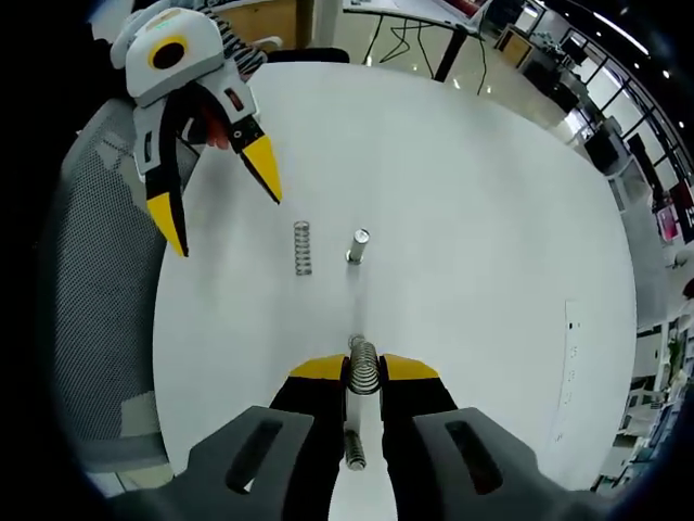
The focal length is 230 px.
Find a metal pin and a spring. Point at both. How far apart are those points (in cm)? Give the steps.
Metal pin: pixel (355, 254), depth ≈ 20.4 cm
Spring: pixel (301, 233), depth ≈ 22.3 cm
Difference in the image plane ≈ 5.7 cm
Depth difference = 22.3 − 20.4 = 1.9 cm
Total distance = √(difference in the image plane² + depth difference²) = √(5.7² + 1.9²) = 6.0 cm
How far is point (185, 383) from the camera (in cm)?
16.2
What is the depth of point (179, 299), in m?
0.187
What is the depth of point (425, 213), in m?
0.251
